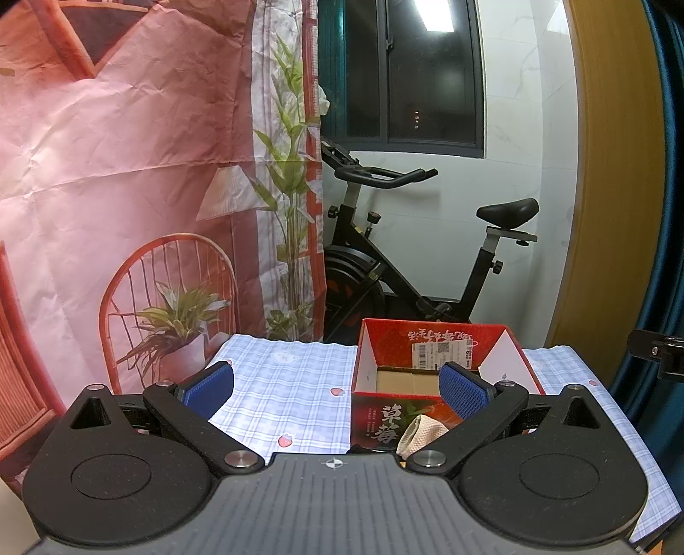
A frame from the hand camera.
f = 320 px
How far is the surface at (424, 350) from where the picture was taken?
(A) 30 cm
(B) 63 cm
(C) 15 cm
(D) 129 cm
B
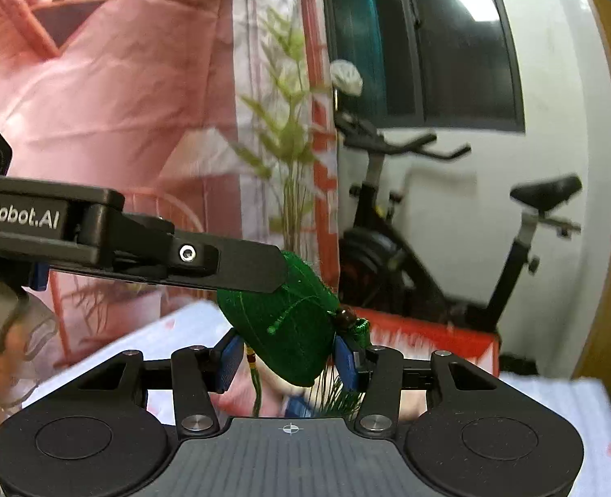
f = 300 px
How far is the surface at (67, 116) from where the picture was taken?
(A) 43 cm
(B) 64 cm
A
